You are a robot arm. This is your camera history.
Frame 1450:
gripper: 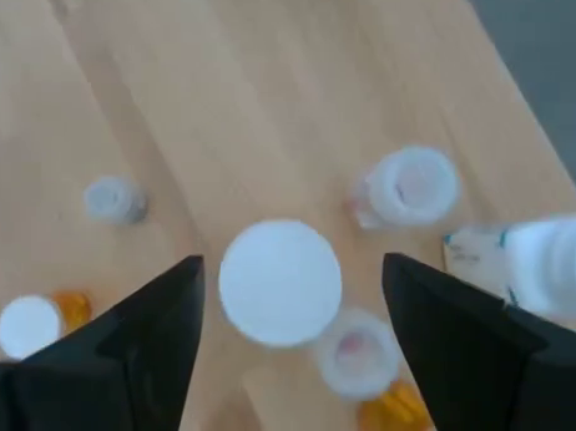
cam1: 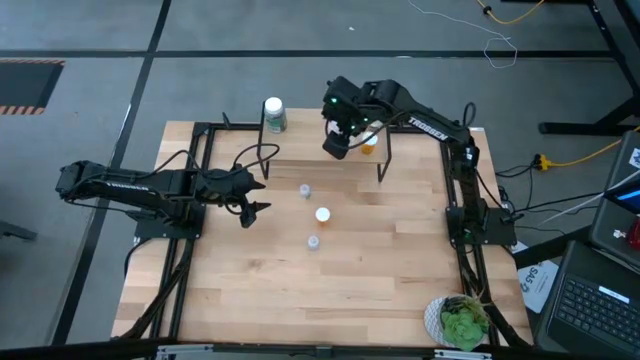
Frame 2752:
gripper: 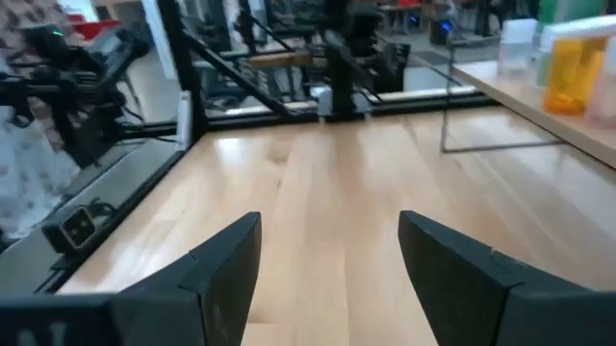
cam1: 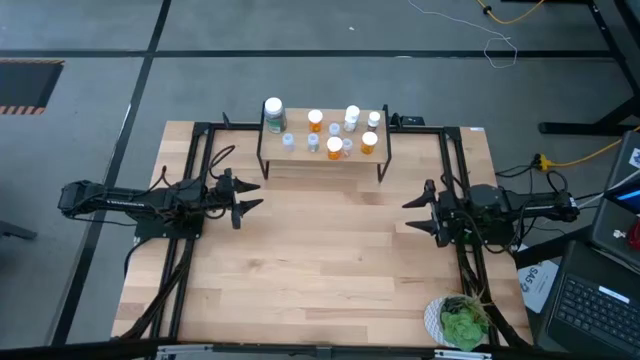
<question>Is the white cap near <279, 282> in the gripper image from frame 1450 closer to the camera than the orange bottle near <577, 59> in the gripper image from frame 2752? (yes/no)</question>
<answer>yes</answer>
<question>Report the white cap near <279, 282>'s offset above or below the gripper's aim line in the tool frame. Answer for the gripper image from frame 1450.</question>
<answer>down 1.2 cm</answer>
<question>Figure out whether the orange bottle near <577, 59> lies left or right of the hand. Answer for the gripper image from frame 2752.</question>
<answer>right</answer>
